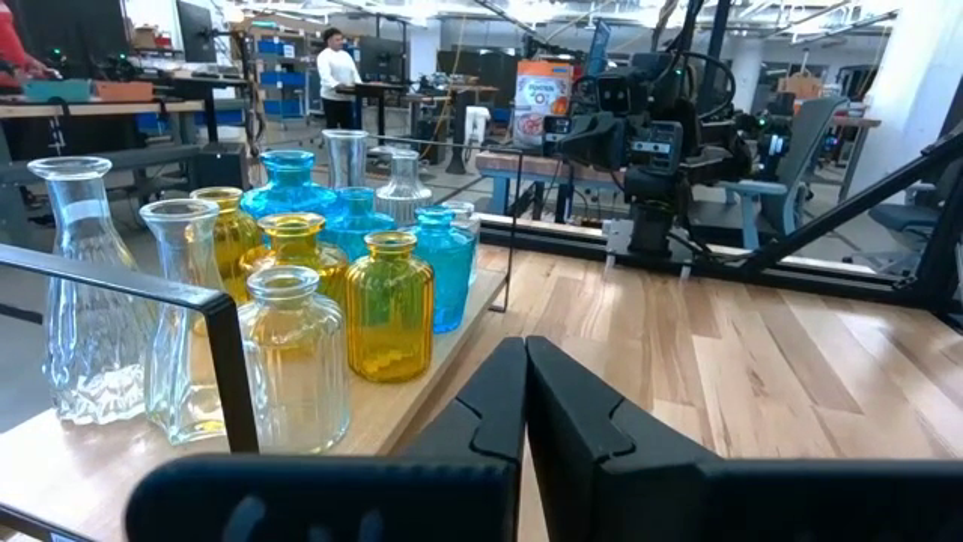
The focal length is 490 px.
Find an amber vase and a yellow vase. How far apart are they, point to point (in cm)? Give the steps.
Amber vase: pixel (292, 228), depth ≈ 32.4 cm
Yellow vase: pixel (388, 277), depth ≈ 31.7 cm
Difference across the image ≈ 7.3 cm
Depth difference = 32.4 − 31.7 = 0.7 cm
Total distance = √(difference across the image² + depth difference²) = √(7.3² + 0.7²) = 7.3 cm
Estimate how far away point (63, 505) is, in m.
0.227
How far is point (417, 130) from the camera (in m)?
4.756
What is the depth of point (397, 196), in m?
0.513
